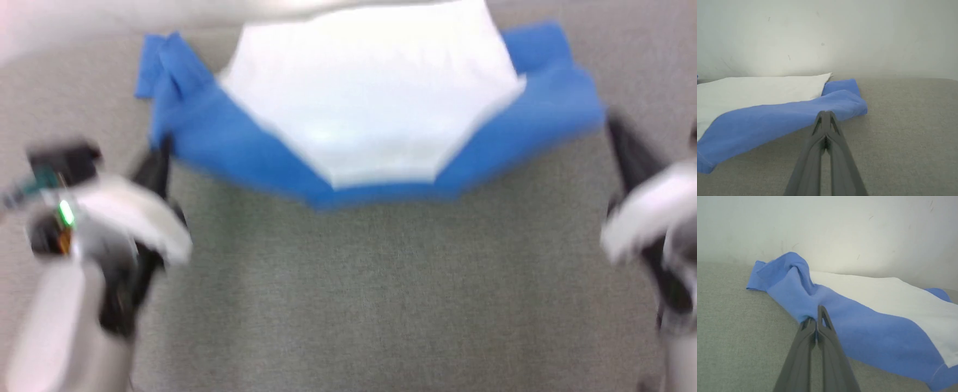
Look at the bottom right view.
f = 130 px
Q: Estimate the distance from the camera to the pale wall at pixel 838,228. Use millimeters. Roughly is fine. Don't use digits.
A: three hundred eighty-two millimetres
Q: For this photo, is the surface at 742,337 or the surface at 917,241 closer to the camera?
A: the surface at 742,337
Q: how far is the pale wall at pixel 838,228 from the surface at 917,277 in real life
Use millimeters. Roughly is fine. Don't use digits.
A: four hundred sixty millimetres
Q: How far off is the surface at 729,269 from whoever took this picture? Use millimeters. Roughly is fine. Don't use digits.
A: two hundred ninety-nine millimetres
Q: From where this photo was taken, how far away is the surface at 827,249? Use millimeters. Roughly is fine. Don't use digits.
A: four hundred twenty-nine millimetres
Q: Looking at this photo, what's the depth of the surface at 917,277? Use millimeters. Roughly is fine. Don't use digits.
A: six hundred twenty-one millimetres
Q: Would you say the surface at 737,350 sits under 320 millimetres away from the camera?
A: yes
